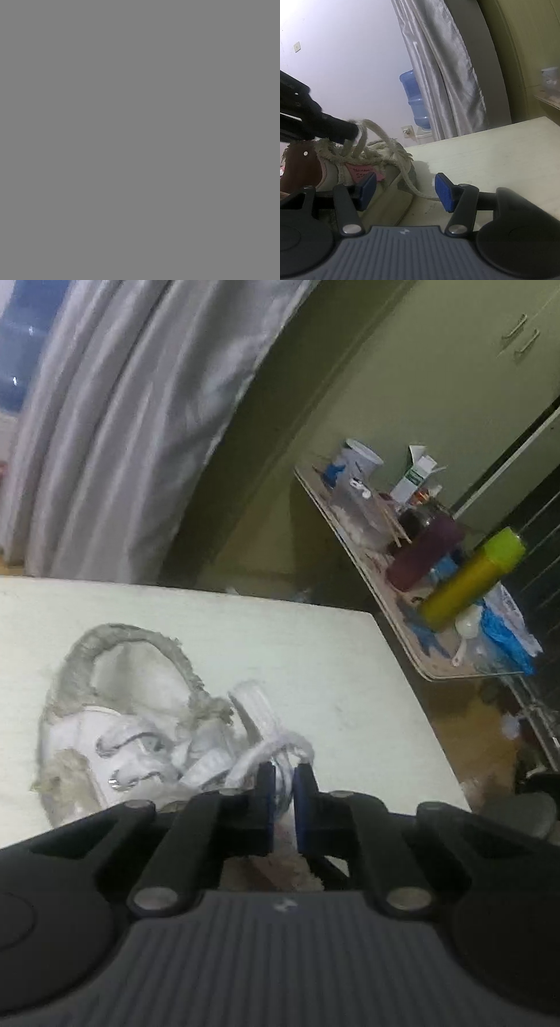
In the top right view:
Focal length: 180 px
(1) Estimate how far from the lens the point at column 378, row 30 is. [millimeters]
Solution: The point at column 378, row 30 sits 1110 millimeters from the camera.
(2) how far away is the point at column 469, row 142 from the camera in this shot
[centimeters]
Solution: The point at column 469, row 142 appears at a camera distance of 32.2 centimeters.
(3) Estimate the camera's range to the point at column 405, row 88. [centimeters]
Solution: The range from the camera to the point at column 405, row 88 is 110.7 centimeters.
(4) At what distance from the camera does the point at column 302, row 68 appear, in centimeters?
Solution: From the lens, the point at column 302, row 68 is about 132.0 centimeters away.
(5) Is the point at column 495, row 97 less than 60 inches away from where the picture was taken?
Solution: yes
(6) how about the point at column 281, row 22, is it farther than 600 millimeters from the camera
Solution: yes
